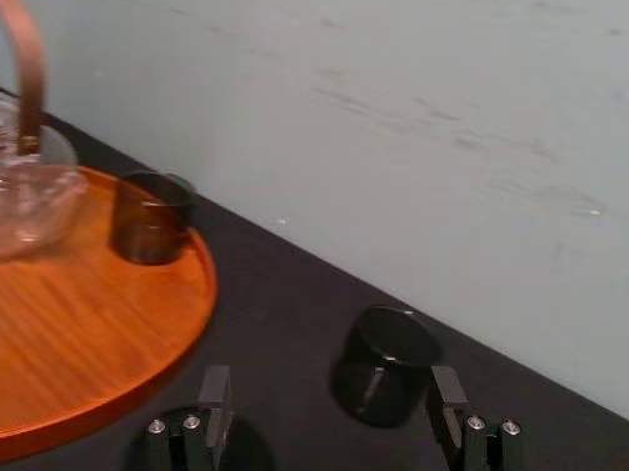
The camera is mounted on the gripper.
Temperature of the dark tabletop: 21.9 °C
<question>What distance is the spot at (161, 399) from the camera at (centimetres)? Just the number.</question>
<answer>30.5</answer>
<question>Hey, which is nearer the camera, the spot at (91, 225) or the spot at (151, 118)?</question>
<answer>spot at (91, 225)</answer>
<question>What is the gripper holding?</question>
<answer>Nothing; its jaws are open</answer>
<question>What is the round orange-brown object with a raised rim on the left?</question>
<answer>It is a round tray that looks like wood.</answer>
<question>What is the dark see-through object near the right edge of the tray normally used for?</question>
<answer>Holding drinks</answer>
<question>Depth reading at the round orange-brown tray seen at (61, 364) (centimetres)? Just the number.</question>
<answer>29.9</answer>
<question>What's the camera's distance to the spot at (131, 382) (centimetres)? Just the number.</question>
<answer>28.7</answer>
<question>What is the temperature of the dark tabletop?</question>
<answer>The dark tabletop is at 21.9 °C.</answer>
